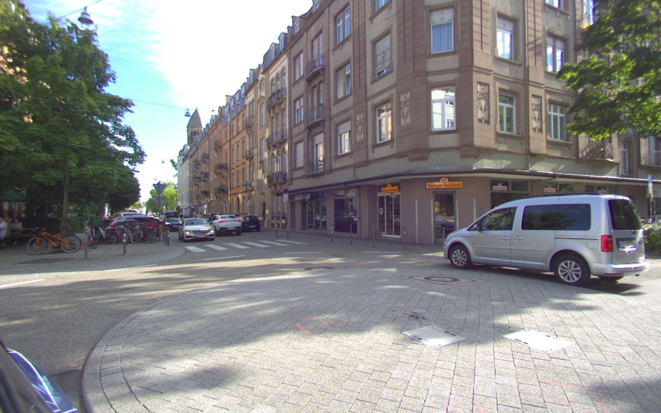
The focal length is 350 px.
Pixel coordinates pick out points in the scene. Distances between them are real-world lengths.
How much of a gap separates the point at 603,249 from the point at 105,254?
1537 cm

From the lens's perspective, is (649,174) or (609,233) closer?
(609,233)

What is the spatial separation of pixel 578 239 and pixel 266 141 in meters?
31.2

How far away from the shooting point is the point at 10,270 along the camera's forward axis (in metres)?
9.76

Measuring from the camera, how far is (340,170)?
2272 centimetres

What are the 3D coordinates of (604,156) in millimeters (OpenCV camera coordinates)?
(15377, -2727, 20285)

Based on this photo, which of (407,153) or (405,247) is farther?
(407,153)

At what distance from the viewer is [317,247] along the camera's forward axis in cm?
1581

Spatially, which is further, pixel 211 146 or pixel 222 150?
pixel 211 146

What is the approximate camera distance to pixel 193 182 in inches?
3080

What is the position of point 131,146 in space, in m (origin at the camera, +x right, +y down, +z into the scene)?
(-8.93, -2.62, 15.68)

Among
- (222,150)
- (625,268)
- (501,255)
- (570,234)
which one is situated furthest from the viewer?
(222,150)

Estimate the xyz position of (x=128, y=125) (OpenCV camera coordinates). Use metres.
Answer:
(-9.14, -3.54, 15.79)

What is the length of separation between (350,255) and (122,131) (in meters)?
11.5

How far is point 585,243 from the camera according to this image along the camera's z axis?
686cm

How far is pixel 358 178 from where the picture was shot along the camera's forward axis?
1837 centimetres

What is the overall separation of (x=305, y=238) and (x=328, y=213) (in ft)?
10.6

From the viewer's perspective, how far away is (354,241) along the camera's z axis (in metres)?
18.3

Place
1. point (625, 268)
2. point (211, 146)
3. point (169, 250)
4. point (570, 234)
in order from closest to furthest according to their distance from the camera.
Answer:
point (625, 268) < point (570, 234) < point (169, 250) < point (211, 146)

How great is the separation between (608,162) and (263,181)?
28.7 metres

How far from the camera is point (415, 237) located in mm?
16519

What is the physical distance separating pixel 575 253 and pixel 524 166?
38.1 feet

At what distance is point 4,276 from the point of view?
8998 millimetres
